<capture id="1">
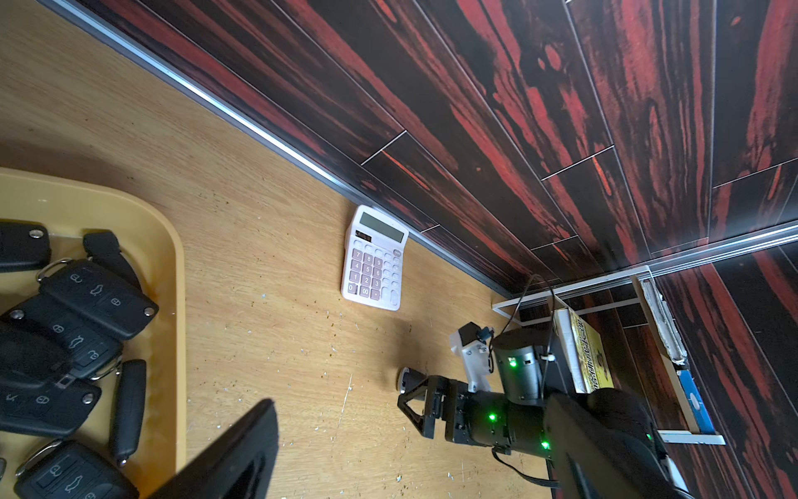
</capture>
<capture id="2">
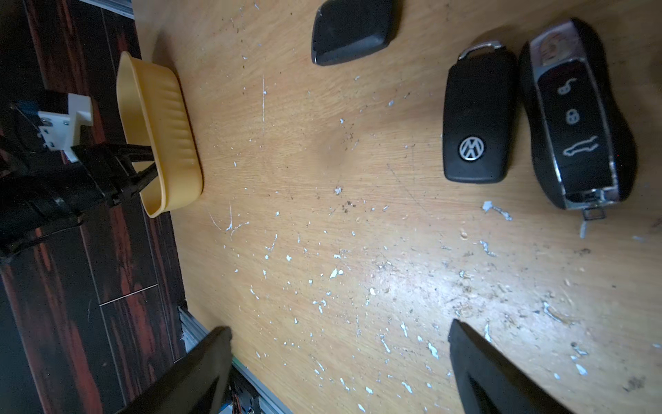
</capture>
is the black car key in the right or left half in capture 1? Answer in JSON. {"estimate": "left"}
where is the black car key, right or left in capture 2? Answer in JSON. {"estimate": "right"}
